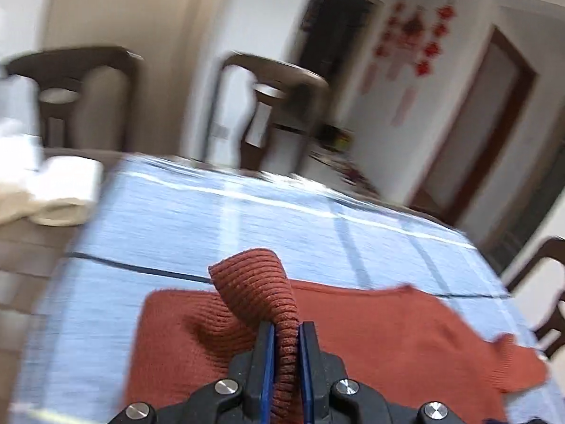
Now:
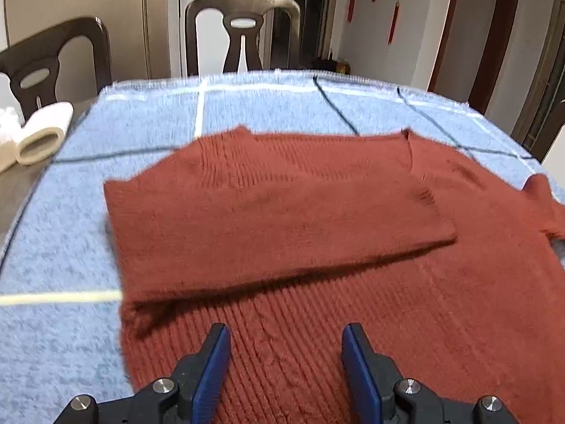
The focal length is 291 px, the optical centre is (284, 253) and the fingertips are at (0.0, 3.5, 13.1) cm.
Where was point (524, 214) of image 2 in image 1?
[487, 372]
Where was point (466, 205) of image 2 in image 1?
[442, 369]
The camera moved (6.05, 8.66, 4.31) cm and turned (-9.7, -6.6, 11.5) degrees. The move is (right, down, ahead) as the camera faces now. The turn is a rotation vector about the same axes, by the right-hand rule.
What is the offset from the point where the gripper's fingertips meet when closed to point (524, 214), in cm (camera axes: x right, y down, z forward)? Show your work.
In image 1: (487, 372)
Lens distortion: too large to triangulate
Depth by eye ≈ 21.8 cm
Right of the camera ≈ 24.4 cm
Down from the camera ≈ -3.9 cm
From the fingertips = (right, down, depth) - fingertips = (24.4, -3.9, 21.8) - (0.0, 3.5, 13.1) = (24.4, -7.4, 8.7) cm
Between the fingers? no
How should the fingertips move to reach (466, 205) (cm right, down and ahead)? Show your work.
In image 1: (442, 369)
Lens distortion: too large to triangulate
Depth by eye ≈ 22.1 cm
Right of the camera ≈ 16.3 cm
Down from the camera ≈ -4.3 cm
From the fingertips = (right, down, depth) - fingertips = (16.3, -4.3, 22.1) - (0.0, 3.5, 13.1) = (16.3, -7.8, 9.0) cm
Between the fingers? no
